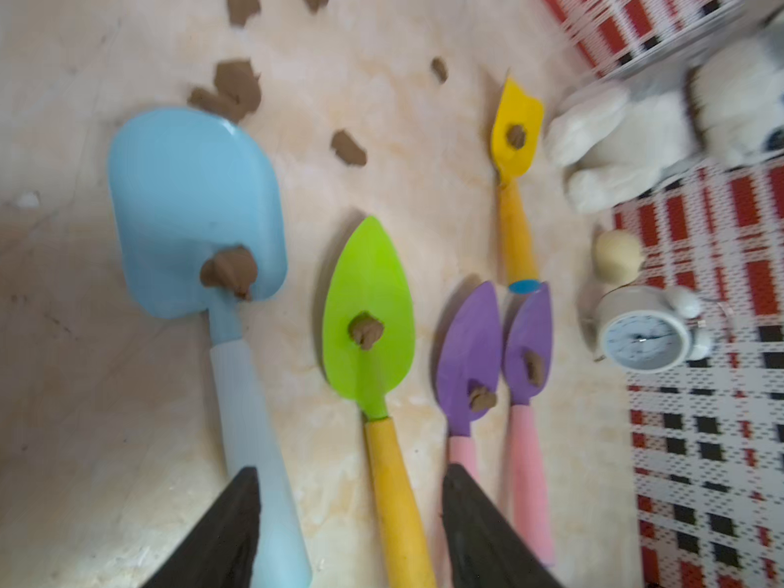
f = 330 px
The husky plush located at x=729, y=108 relative to the end effector axis, up/down, as seen from the wrist camera in centimetres? Answer in JSON. Count up as positive. -> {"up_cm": 9.2}
I need to line up with the pale handle located at x=280, y=570. How far sideways in centimetres? Answer in JSON. Positive means right. -> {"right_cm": -2.8}
Left of the end effector or right of it, where's the husky plush located at x=729, y=108? Answer in JSON. -> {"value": "right"}
Would a 40 centimeters advance of the TCP along its approach vector fall short of the husky plush located at x=729, y=108? Answer in JSON. -> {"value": false}
Moving forward 28 centimeters along where it's aimed, does the hand stay short of the green trowel located at x=369, y=310? Answer in JSON. -> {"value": false}
How far left or right should I steer the arm to line up with the green trowel located at x=369, y=310 in centimetres? Answer in JSON. Positive means right. -> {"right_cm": 1.2}
Forward gap along the tool axis between gripper tips and the pale handle located at x=280, y=570 in centimetres? Answer in JSON. -> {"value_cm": 1.0}
Check whether the purple hand trowel located at x=471, y=351 sits less than 11 centimeters away from the jaw tips. Answer in JSON. -> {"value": false}
